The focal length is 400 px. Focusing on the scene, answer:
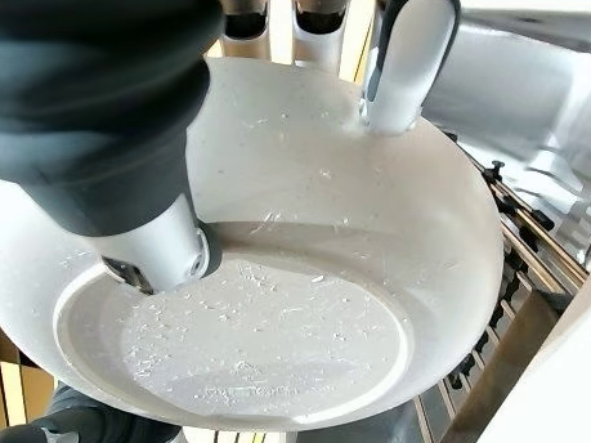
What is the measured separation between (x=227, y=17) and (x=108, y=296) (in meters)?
0.09

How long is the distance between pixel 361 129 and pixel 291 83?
23 mm

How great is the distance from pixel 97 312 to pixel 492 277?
13.0cm

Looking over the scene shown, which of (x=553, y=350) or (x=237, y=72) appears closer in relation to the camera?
(x=237, y=72)

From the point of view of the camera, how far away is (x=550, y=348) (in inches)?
6.59

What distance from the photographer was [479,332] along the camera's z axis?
15.1 centimetres

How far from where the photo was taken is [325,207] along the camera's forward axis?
0.358 ft

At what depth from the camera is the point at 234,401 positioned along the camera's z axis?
7.49 inches

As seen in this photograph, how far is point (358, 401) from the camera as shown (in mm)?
183

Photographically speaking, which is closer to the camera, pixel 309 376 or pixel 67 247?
pixel 67 247

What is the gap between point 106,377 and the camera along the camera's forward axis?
0.543ft

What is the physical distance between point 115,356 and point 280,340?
0.07 meters

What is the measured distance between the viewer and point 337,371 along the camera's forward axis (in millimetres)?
167

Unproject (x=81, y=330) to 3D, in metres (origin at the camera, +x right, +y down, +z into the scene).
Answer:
(-0.074, 0.038, 0.137)

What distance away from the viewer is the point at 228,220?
0.10m

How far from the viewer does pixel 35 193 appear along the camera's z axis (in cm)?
5.7

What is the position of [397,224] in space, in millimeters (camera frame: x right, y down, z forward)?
(28, 1, 116)

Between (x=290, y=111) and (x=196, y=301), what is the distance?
0.07m

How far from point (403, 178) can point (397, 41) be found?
4.0cm

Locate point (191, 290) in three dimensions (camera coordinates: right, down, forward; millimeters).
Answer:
(-34, 22, 130)
